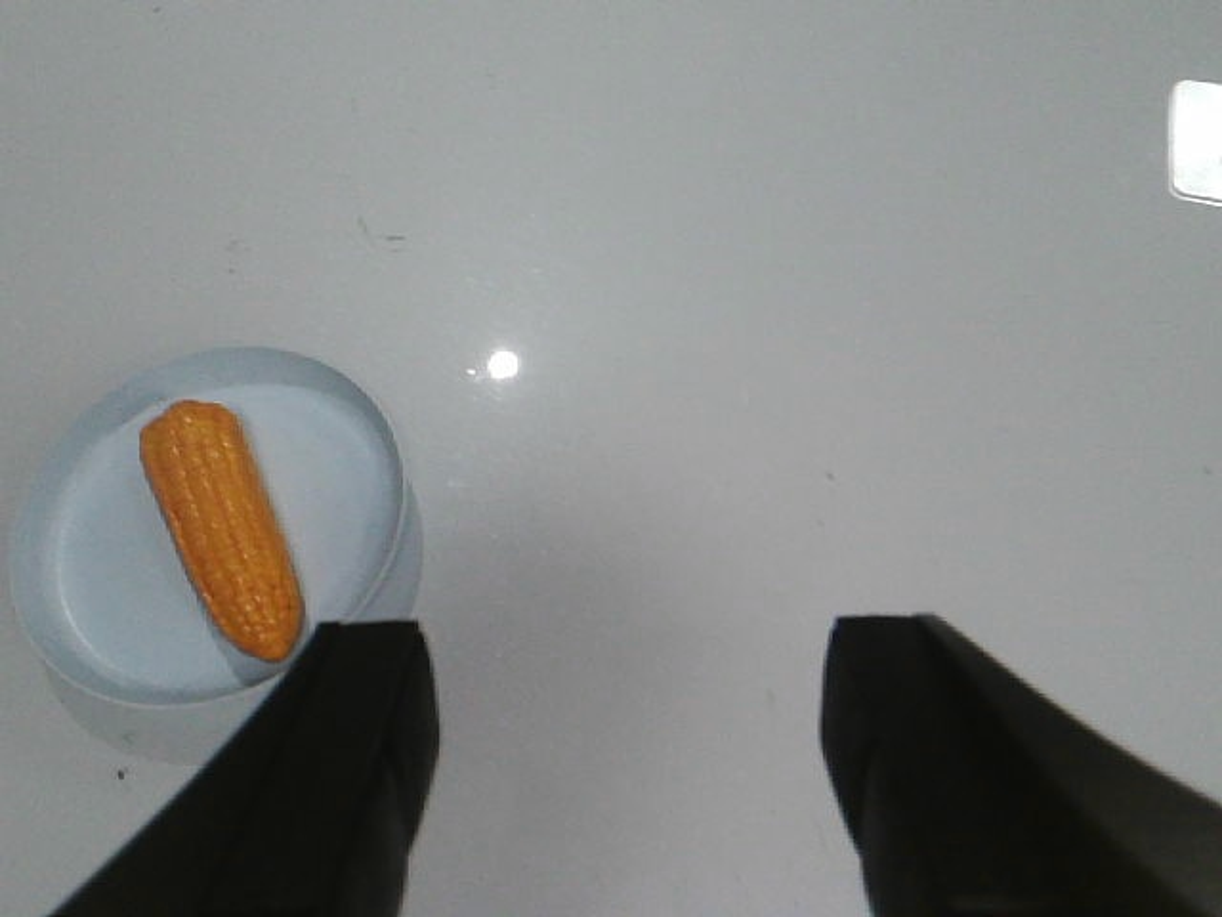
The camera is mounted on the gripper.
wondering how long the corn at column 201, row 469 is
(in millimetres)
I'd put the corn at column 201, row 469 at 130 mm.
